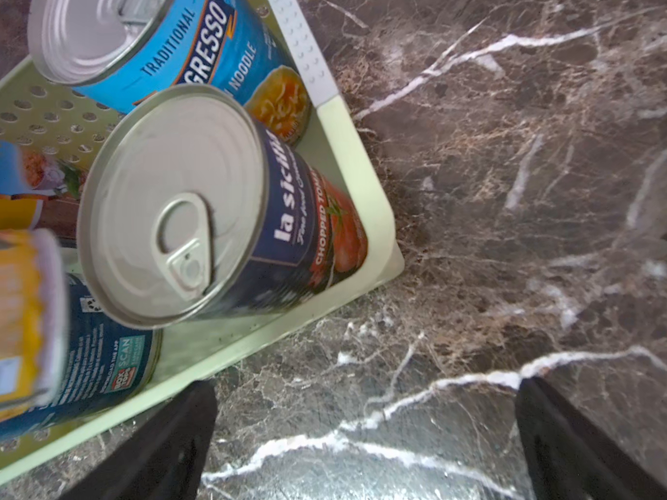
| sideways move to the blue soup can at pixel (143, 21) | Left by 8.7 centimeters. |
| sideways move to the dark can at pixel (217, 229) | Left by 4.4 centimeters. |
| sideways move to the pale green basket at pixel (61, 128) | Left by 22.6 centimeters. |
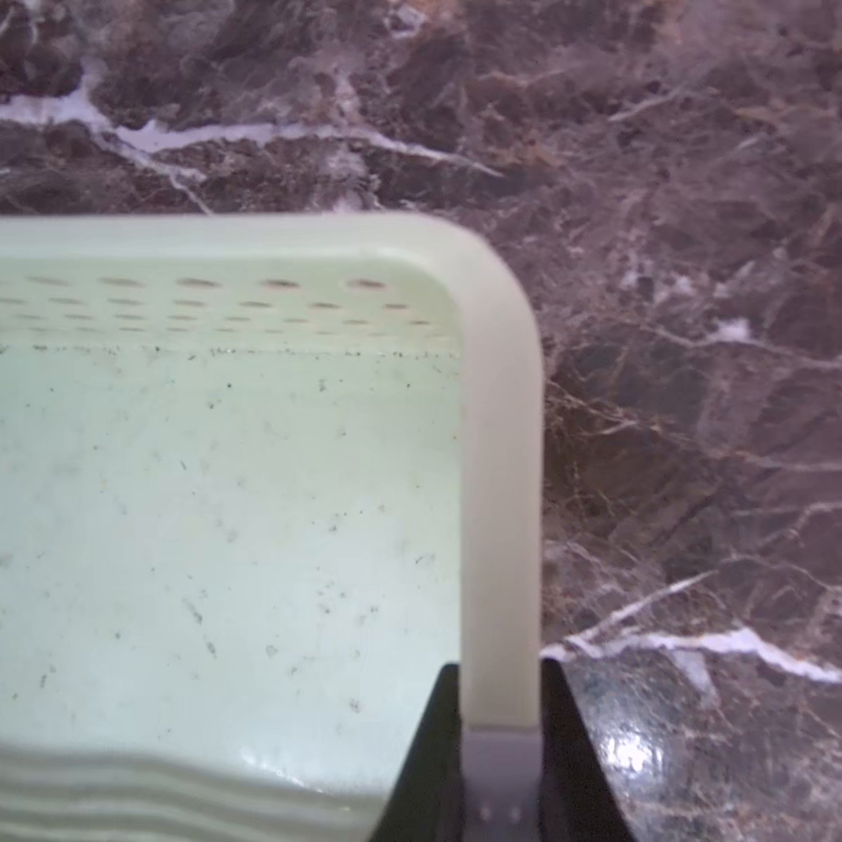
| sideways move to the pale green basket at pixel (183, 443) | Left by 10.4 centimeters. |
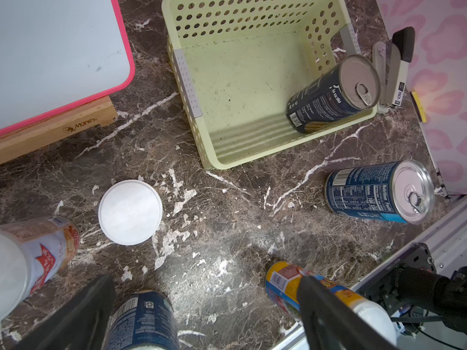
| sideways move to the pale green basket at pixel (249, 50) | Right by 8.0 centimeters. |
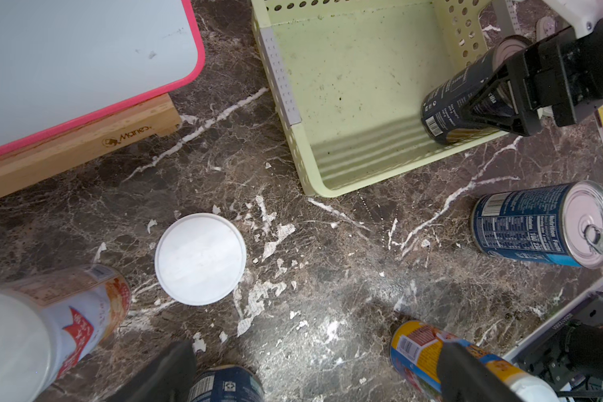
| sideways move to the pale green basket at pixel (365, 35) | Right by 6.4 centimeters. |
